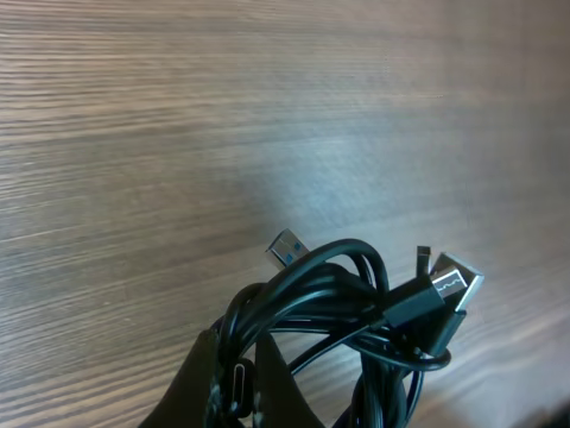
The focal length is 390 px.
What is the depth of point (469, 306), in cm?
34.6
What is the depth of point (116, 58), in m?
0.202
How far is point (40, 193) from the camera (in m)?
0.191
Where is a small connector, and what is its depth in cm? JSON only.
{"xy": [286, 250], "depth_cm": 11.9}
